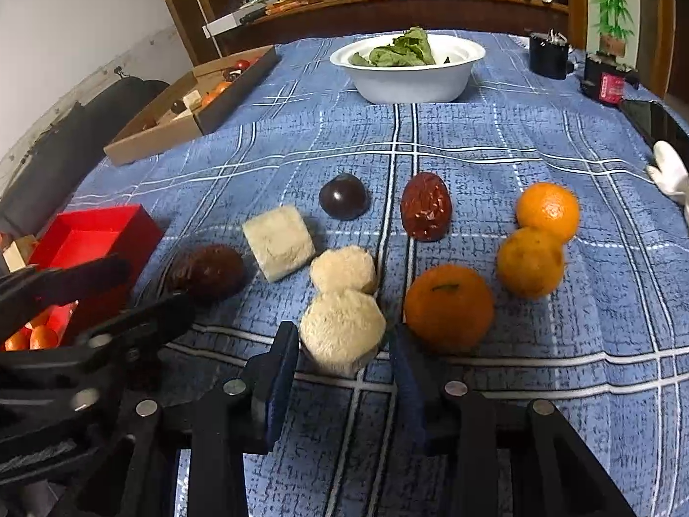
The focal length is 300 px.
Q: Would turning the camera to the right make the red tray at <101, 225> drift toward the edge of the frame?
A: yes
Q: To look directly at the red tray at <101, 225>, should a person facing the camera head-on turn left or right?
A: right
